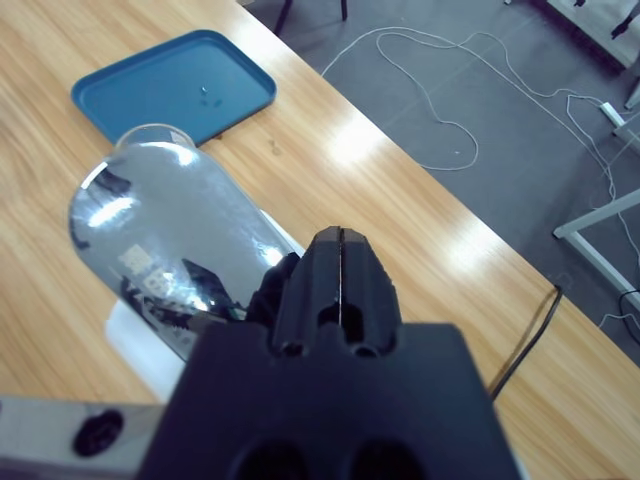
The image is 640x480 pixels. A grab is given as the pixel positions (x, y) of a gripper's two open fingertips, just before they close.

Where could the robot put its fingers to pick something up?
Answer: [[522, 330], [537, 346]]

